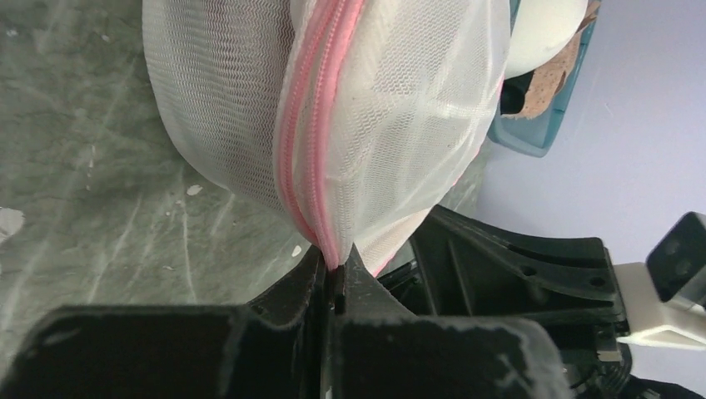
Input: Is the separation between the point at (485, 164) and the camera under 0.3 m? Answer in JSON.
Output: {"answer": false}
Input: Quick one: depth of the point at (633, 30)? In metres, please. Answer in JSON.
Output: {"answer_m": 0.498}
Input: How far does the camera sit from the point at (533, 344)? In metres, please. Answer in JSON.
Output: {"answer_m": 0.032}
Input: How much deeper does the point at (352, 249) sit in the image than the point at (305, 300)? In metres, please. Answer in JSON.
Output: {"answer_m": 0.042}
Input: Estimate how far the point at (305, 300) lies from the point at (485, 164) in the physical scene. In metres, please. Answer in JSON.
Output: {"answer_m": 0.570}
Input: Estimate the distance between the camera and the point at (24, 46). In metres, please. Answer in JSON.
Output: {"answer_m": 0.129}
